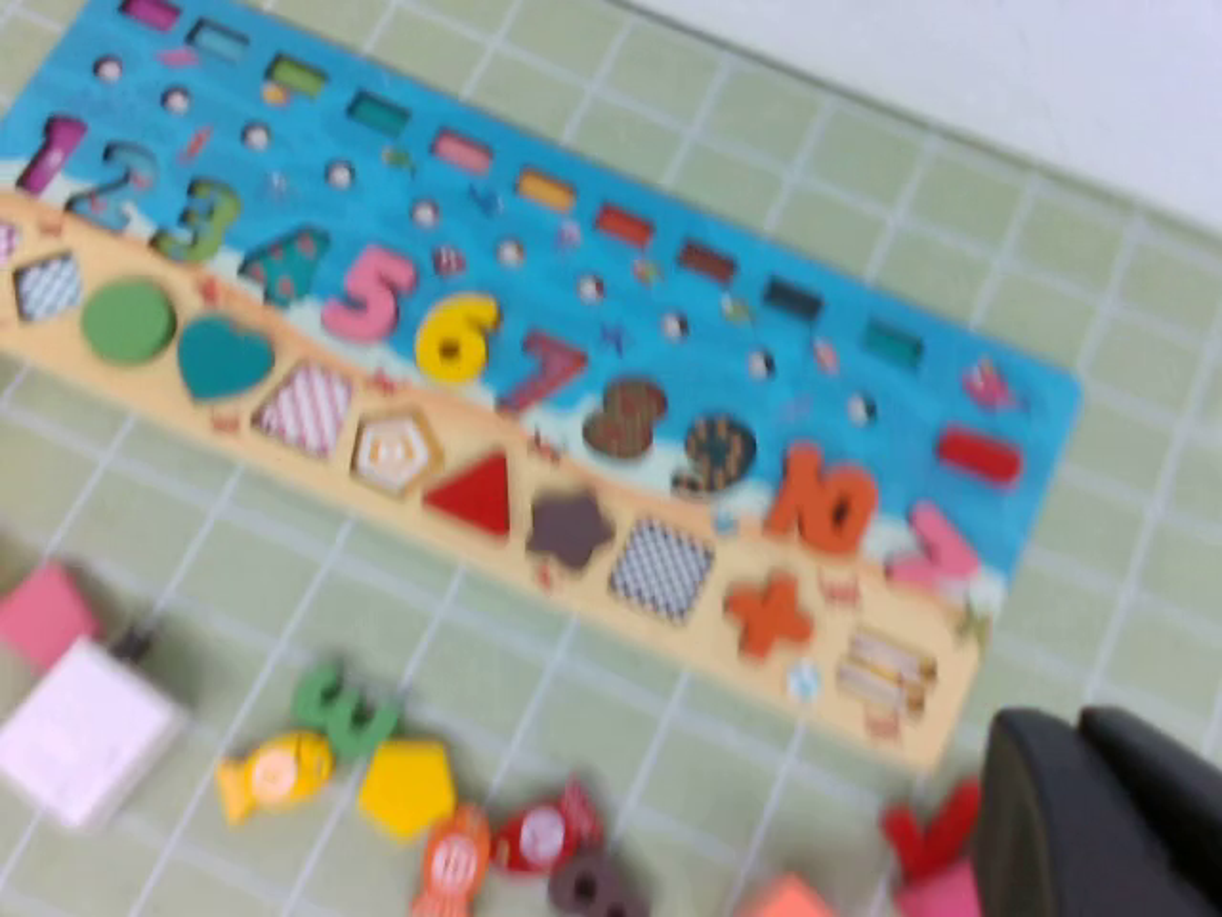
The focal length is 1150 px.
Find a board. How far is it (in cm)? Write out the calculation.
Location: (749, 463)
Edge pixels: (426, 540), (594, 165)
Size in pixels = √((594 - 426)² + (540 - 165)²) = 411 px
Physical size ≈ 18.8 cm
Depth = focal length × physical size / size in pixels = 1150 × 18.8 / 411 = 52.6 cm
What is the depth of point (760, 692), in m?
0.460
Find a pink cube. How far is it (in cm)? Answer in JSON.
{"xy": [44, 612], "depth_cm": 44.2}
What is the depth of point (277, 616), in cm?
45.8
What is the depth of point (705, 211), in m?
0.523
